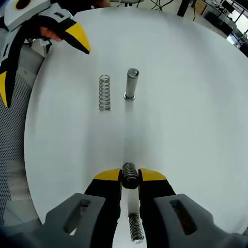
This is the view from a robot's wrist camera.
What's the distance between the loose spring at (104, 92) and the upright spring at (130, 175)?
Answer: roughly 0.118 m
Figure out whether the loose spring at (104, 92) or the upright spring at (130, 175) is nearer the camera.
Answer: the upright spring
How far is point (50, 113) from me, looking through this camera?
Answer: roughly 0.149 m
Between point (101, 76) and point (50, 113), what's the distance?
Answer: roughly 0.101 m
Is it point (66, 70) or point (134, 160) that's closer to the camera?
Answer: point (134, 160)
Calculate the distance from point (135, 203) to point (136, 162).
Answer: roughly 0.064 m
